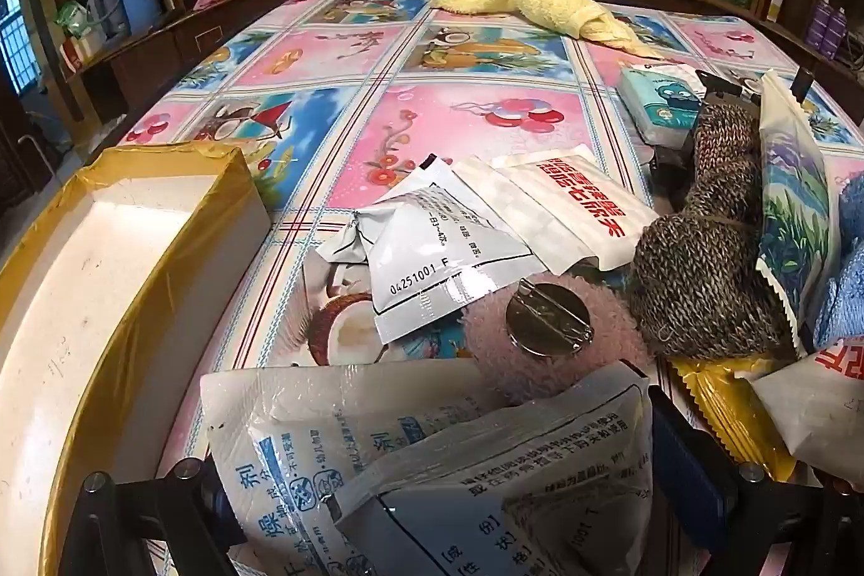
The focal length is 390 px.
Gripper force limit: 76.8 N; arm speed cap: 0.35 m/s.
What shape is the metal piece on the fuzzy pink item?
Round and flat
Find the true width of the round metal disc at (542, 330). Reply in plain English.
The breadth of the round metal disc at (542, 330) is about 2.4 centimeters.
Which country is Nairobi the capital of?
Nairobi is the capital of Kenya.
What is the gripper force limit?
The gripper force limit is 76.8 N.
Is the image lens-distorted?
Yes, the view is visibly curved, like a wide-angle lens.
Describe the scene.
A table with a colorful cover of pink and blue printed squares holds many small items. There are white and silver packets with printed text, a fuzzy pink item with a round metal piece, a brown knitted item and an open box with yellow edges. Black gripper parts show at the bottom corners.
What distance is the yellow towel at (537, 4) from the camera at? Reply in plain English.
Looking through the camera, the yellow towel at (537, 4) is about 29.1 centimeters away.
